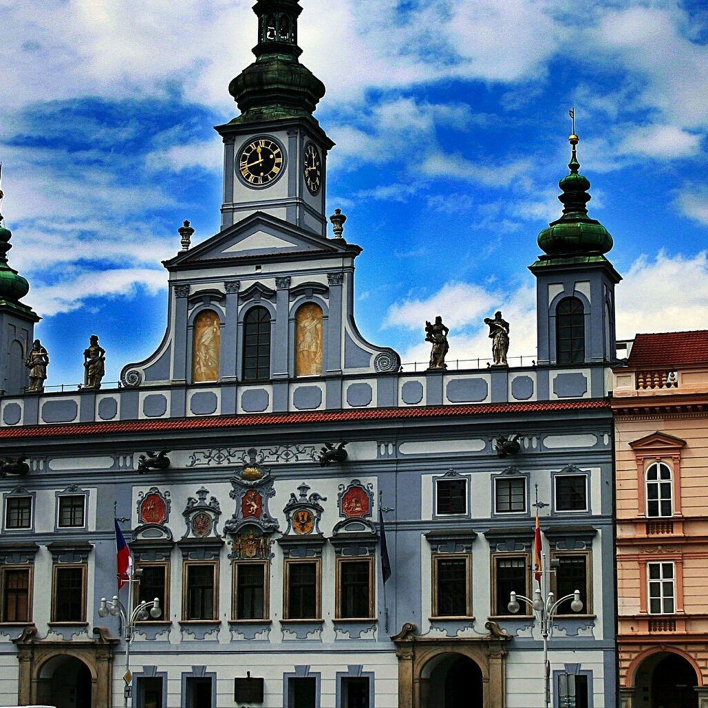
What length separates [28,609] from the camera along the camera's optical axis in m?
67.7

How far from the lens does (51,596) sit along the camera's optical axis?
67.2m

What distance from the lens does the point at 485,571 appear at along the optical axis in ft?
204

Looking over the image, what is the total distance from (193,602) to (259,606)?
273 cm

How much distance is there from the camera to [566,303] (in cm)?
6436

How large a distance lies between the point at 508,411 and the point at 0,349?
74.8 feet

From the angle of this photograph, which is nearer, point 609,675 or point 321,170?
point 609,675

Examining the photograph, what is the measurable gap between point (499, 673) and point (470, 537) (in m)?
5.12

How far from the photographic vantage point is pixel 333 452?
211 feet

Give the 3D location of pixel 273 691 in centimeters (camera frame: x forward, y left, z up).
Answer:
(6392, 306, -1282)

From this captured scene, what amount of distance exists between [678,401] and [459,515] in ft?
30.1

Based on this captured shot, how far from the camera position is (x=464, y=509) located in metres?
63.1

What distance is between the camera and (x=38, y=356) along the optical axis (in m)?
70.6

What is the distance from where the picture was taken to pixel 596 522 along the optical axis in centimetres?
6134

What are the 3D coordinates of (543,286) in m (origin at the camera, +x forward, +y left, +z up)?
(64.66, -7.30, 2.60)

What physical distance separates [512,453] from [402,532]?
5.20 m

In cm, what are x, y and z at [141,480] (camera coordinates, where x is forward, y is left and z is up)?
(6725, 852, -507)

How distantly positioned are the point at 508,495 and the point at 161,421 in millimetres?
14468

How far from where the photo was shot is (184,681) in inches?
2561
